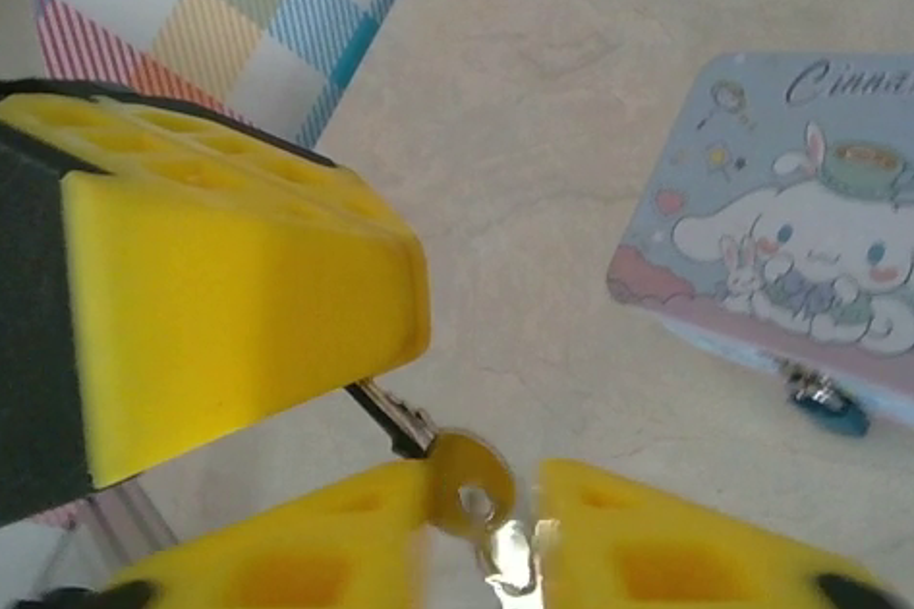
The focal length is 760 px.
Query: If the camera's view of one object were obstructed by the other after lining them up, which would be getting obstructed, the padlock at (820, 399) or the key at (462, 476)?
Result: the padlock
Query: Which half, bottom or top, does the padlock at (820, 399) occupy after the frame is given a three-quarter turn clockwise?
Result: top
Query: Sharing only one half of the picture, right or left, which half would mostly leave out the pale blue cartoon-printed tin at (866, 248)?
Result: left
Query: If the camera faces along -z, as in OpenGL, which would have the smaller z coordinate, the key at (462, 476) or the padlock at (820, 399)?
Result: the padlock
Query: I want to add a text label beside the padlock at (820, 399) on its side away from the gripper. Should it go to the right or left of the padlock at (820, 399)?
Result: right
